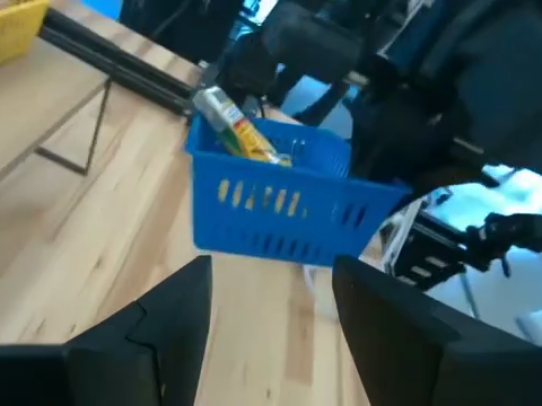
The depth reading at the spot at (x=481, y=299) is 2334 millimetres.
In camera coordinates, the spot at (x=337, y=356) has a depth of 473 millimetres.
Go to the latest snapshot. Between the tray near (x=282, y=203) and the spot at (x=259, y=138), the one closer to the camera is the tray near (x=282, y=203).
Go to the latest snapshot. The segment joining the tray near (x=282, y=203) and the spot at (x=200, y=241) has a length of 48 millimetres.
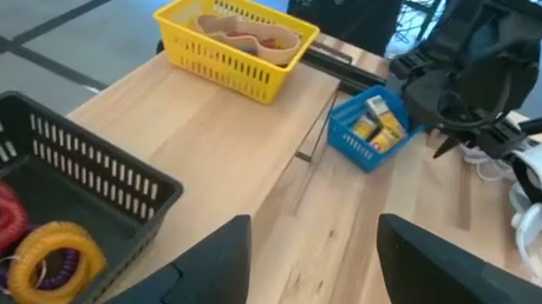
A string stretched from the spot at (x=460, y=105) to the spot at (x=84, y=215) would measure 376 millimetres.
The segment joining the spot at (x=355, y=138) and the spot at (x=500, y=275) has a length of 513 millimetres.
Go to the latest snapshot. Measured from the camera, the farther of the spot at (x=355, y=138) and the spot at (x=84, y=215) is the spot at (x=355, y=138).
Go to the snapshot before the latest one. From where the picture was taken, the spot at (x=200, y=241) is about 191 millimetres away.
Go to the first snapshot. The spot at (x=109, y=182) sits 458 millimetres from the camera.
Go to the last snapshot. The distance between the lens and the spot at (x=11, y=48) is 1928 millimetres.
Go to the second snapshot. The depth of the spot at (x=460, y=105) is 405 millimetres.
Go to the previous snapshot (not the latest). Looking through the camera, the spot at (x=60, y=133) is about 468 millimetres away.
